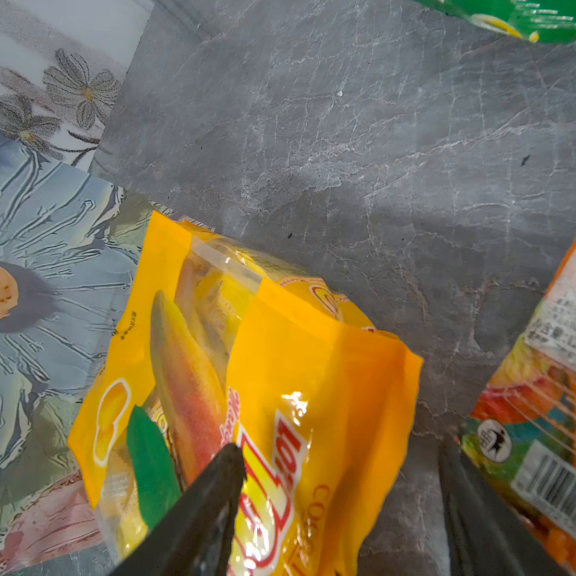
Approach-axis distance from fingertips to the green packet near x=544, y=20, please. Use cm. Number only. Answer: 8
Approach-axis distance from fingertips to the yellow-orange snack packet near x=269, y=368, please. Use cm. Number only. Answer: 2
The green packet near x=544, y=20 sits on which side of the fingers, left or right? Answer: right
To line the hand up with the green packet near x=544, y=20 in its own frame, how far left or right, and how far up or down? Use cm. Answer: right: 8, up: 11
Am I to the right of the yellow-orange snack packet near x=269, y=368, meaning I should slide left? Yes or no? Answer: Yes
